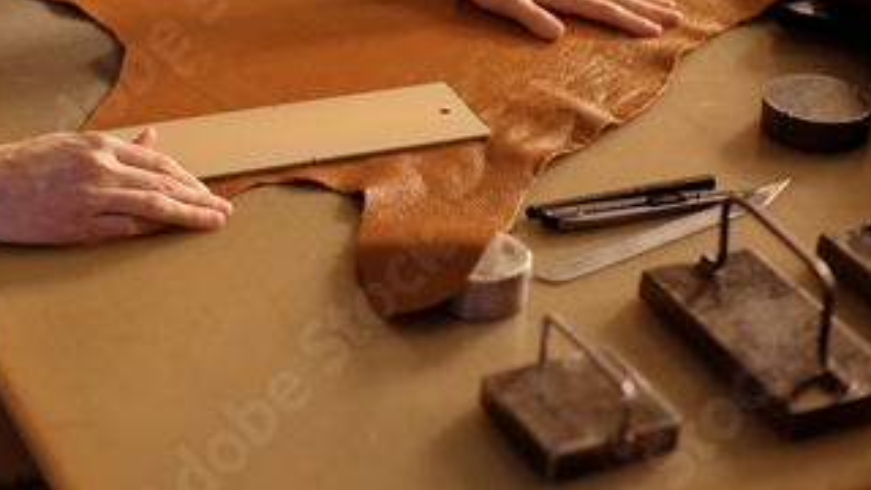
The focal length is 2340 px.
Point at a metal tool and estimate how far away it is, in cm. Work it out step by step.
Pixel: (651, 238)
Endpoints: (540, 279), (787, 183)
Apparent size = √((787 - 540)² + (279 - 183)²) = 265 px
True size ≈ 18.7 cm
Distance from the camera = focal length × true size / apparent size = 2340 × 18.7 / 265 = 165.1 cm
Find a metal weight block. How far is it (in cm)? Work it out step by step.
Pixel: (578, 409)
Endpoints: (483, 387), (676, 431)
Apparent size = √((676 - 483)² + (431 - 387)²) = 198 px
True size ≈ 12.5 cm
Distance from the camera = focal length × true size / apparent size = 2340 × 12.5 / 198 = 147.7 cm
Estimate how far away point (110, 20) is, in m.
2.011
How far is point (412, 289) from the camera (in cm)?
160.7
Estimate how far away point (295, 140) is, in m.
1.797
